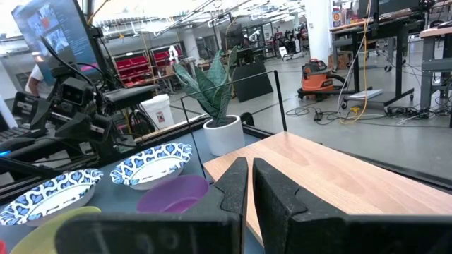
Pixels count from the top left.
**need to line the fingers up with the yellow bowl at (37, 243), which way, left or right? Reply in plain English.**
For the yellow bowl at (37, 243), it's left.

**What is the remaining forward travel for the fingers to reach the purple bowl at (176, 194), in centimetres? A rough figure will do. Reply in plain English.**
Close to 25 centimetres.

**What lateral offset do the fingertips have to make up to be aligned with the potted spiky plant, in centimetres? A rough figure will do. Reply in plain English.**
2 centimetres to the left, more or less.

**how far in front of the tool tip is the yellow bowl at (37, 243), along the approach
In centimetres, please. A rough figure will do. Reply in plain English.**
Still 18 centimetres.

